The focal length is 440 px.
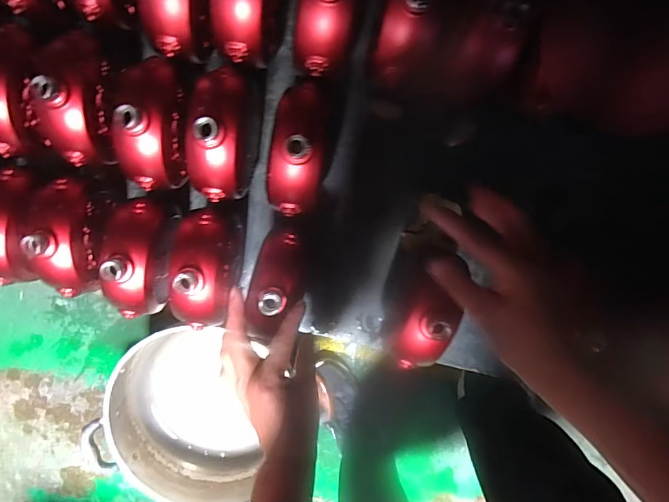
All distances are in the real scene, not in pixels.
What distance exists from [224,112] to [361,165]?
0.213m

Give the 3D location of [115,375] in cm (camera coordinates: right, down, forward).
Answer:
(-36.3, 20.6, 69.0)

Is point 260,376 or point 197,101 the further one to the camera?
point 197,101

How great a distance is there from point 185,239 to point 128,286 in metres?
0.084

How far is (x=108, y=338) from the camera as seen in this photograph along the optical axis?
0.876 meters

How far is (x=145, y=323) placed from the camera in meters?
0.897

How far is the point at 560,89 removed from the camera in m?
0.517

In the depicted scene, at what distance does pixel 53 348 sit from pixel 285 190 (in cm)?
74.1

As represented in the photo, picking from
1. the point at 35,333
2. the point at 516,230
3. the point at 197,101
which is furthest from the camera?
the point at 35,333

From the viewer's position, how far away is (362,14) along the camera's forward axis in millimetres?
499

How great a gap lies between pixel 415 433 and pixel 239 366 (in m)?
0.638

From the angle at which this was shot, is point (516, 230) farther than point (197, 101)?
No

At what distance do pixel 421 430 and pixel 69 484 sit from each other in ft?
2.609

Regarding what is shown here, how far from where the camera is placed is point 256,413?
0.385 meters

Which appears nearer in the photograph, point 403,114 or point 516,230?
point 516,230

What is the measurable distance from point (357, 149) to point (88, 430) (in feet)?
2.095

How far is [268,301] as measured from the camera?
1.435 ft

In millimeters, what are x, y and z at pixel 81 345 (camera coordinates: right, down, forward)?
(-543, 201, 887)

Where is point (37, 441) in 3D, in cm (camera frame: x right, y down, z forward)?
(-66.0, 42.3, 91.1)

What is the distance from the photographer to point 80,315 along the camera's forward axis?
0.873 m

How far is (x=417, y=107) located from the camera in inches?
21.85

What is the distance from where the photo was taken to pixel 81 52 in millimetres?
431

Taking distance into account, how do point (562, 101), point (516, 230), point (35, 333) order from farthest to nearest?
point (35, 333) > point (562, 101) > point (516, 230)
